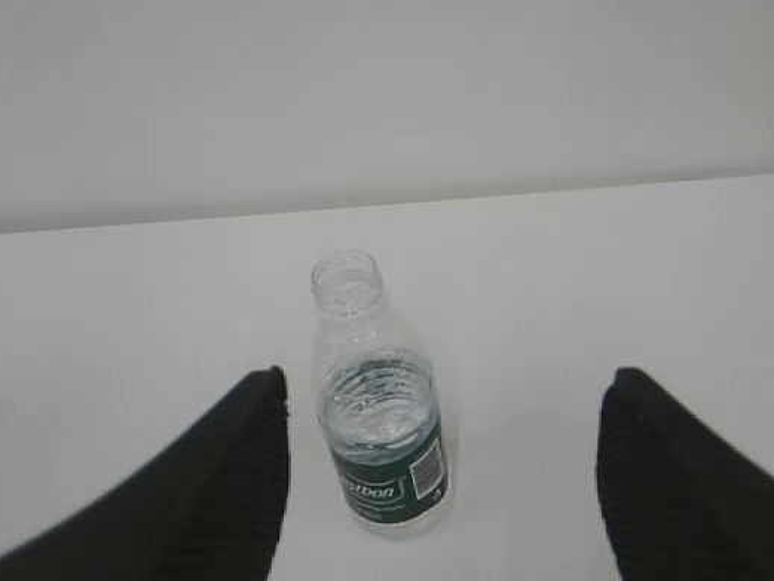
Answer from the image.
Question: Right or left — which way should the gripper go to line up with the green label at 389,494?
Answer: left

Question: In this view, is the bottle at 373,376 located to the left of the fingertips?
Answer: Yes.

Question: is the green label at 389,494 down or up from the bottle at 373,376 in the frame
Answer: down

